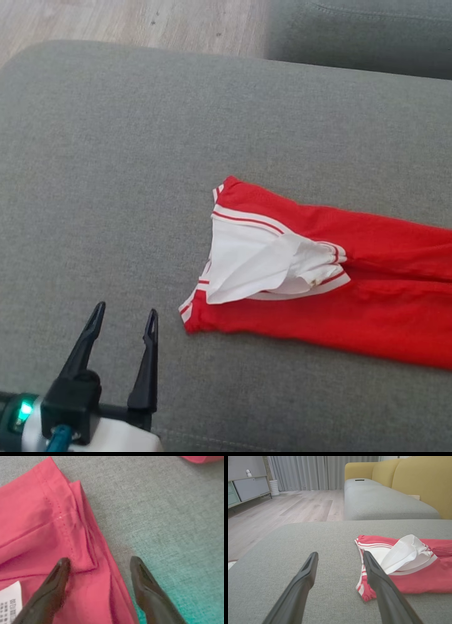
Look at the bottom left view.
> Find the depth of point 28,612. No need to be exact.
Point 28,612 sits about 6 centimetres away.
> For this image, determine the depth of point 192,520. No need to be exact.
It's roughly 11 centimetres from the lens.
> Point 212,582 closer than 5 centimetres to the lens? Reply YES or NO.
NO.
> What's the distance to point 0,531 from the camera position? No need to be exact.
Close to 10 centimetres.
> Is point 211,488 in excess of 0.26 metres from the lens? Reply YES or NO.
NO.
